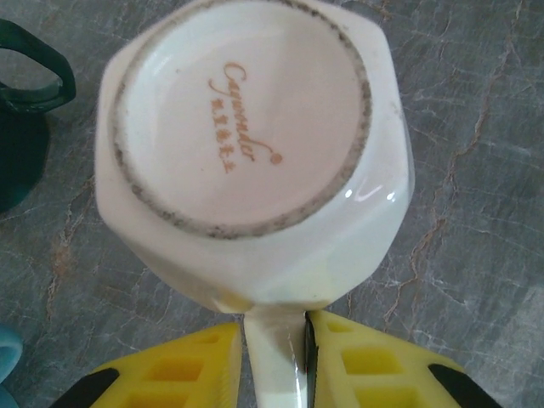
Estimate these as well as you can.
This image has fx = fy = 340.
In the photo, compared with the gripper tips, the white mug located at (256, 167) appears higher.
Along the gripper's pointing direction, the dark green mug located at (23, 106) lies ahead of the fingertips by 10 cm.
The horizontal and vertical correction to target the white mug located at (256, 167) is 0 cm left and 5 cm up.
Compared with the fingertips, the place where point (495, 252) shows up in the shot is higher.
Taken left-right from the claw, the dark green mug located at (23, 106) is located 13 cm left.
